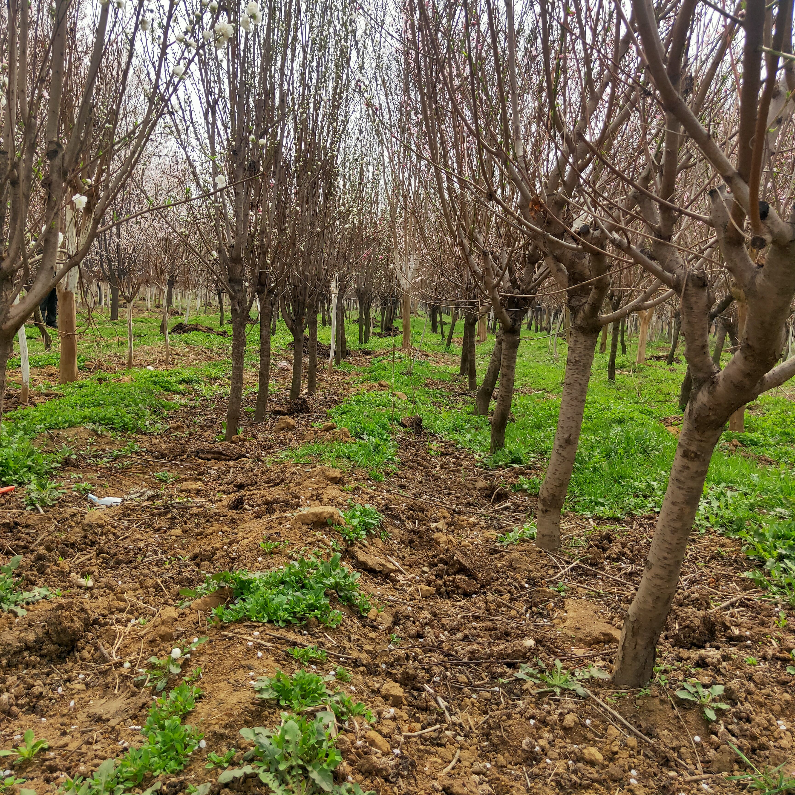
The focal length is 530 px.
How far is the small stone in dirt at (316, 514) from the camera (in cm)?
398.6
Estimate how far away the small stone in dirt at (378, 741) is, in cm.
218.6
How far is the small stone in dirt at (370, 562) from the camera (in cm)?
382.8
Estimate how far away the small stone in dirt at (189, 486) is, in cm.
515.2
